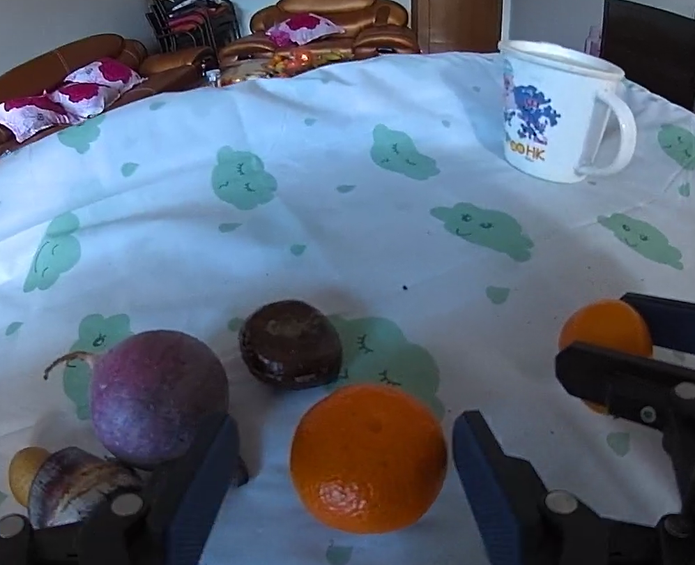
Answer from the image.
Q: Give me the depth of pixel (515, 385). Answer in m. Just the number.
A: 0.158
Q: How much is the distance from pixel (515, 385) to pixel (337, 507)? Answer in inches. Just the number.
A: 3.6
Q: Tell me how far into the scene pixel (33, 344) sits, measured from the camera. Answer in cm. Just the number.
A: 18.7
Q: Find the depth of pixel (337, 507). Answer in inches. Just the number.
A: 4.1
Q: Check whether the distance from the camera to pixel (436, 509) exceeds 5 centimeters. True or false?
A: True
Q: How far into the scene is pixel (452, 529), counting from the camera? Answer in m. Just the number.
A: 0.117
